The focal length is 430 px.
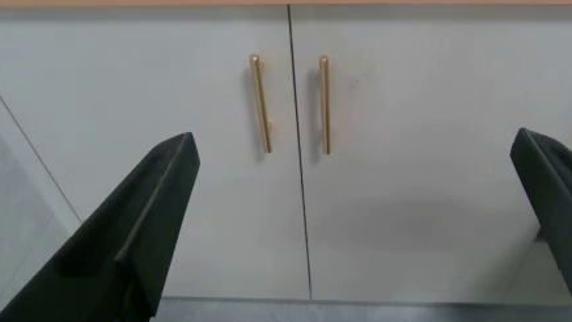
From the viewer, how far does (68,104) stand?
0.584m

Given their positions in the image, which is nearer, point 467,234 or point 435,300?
point 467,234

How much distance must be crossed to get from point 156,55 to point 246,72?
0.349ft

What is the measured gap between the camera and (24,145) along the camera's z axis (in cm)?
64.6

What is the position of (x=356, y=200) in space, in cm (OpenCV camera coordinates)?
(11.3, 6.4, 68.1)

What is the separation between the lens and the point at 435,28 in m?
0.462

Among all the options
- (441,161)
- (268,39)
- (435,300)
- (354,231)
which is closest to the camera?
(268,39)

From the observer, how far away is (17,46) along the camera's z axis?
528 millimetres

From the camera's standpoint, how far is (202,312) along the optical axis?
3.483 ft

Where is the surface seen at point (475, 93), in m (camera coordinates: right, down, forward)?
(0.238, -0.085, 0.518)

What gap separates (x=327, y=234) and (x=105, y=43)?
0.456 metres

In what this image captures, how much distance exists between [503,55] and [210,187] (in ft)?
1.496

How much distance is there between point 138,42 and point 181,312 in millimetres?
756

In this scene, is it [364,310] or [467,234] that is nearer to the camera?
[467,234]

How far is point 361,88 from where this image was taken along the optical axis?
52.8cm

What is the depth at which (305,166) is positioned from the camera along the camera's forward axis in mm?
635

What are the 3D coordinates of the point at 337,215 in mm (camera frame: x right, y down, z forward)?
(85, 90, 712)

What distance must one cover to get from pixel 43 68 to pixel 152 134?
14.8 cm

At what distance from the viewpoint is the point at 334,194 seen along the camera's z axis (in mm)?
674

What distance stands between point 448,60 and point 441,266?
46.0 cm

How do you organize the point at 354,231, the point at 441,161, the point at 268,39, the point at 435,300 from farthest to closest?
the point at 435,300 > the point at 354,231 > the point at 441,161 > the point at 268,39

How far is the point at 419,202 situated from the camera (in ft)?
2.203

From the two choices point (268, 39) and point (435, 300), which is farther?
point (435, 300)
